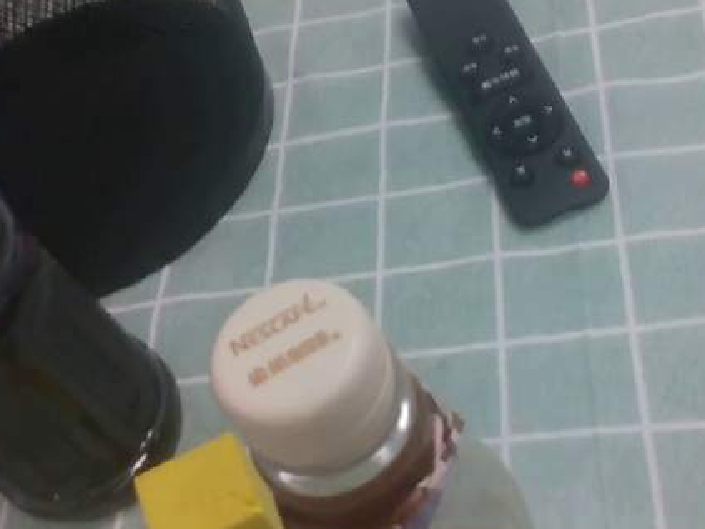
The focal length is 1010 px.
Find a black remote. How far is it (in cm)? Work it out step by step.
Pixel: (526, 135)
Opposite edges: (460, 112), (544, 69)
Size in the image = sqrt((544 - 460)^2 + (112 - 69)^2) = 94 px
Real size: about 4.1 cm
Depth = focal length * real size / size in the image = 1010 * 4.1 / 94 = 44.1 cm
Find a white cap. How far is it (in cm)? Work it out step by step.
Pixel: (301, 358)
Opposite edges: (256, 295), (357, 463)
Size in the image = sqrt((357 - 256)^2 + (463 - 295)^2) = 196 px
Real size: about 3.9 cm
Depth = focal length * real size / size in the image = 1010 * 3.9 / 196 = 20.1 cm
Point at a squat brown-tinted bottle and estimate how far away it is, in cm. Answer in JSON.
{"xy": [24, 376], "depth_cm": 31.5}
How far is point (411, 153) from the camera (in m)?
0.455
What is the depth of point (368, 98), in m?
0.481
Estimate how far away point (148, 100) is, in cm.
41.7
